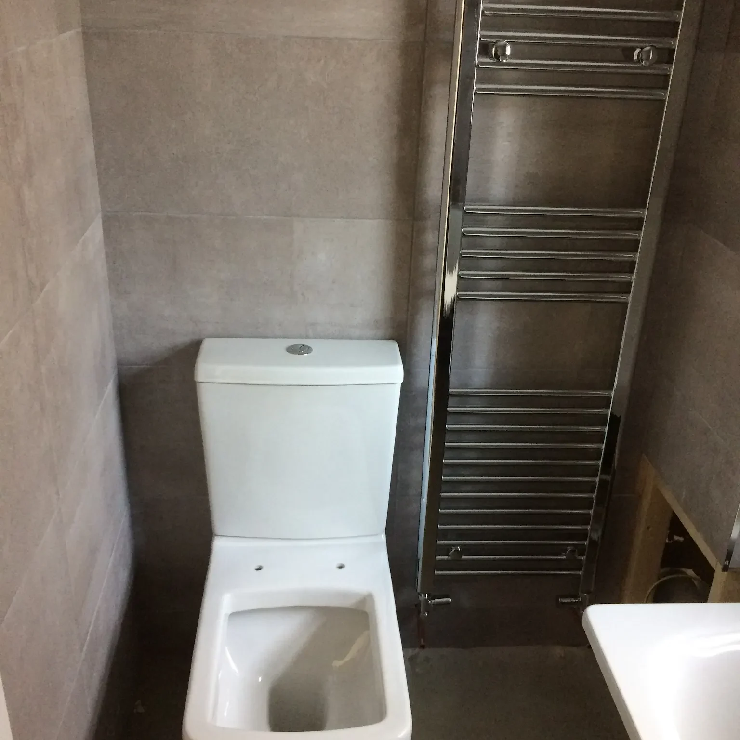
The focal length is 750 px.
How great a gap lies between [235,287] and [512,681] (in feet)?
4.30

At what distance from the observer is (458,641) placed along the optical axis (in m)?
2.15

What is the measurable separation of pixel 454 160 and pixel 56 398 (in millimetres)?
888

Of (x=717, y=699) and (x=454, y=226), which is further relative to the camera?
(x=454, y=226)

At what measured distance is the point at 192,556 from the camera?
200cm

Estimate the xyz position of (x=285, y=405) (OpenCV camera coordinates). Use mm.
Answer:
(-184, 79, 1636)

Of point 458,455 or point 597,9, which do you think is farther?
point 458,455

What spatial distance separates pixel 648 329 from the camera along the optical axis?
1798mm

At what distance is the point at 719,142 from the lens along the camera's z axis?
150 cm

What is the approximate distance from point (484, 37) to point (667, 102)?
404 millimetres

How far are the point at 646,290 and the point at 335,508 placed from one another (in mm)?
875

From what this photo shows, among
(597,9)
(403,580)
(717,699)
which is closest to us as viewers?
(717,699)

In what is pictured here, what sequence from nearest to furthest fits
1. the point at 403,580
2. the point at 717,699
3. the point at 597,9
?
1. the point at 717,699
2. the point at 597,9
3. the point at 403,580

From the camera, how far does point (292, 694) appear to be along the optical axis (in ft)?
5.49

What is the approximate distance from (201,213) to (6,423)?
27.5 inches

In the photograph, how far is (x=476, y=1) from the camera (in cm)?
142

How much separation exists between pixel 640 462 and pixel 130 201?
4.56 ft

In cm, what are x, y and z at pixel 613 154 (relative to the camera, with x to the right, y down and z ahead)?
(53, -47, 162)

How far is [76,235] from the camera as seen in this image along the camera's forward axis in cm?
144

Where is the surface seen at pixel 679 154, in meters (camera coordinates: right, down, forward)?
(0.68, -0.47, 1.64)

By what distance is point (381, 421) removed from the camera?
168 cm

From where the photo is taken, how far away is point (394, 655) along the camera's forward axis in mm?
1486
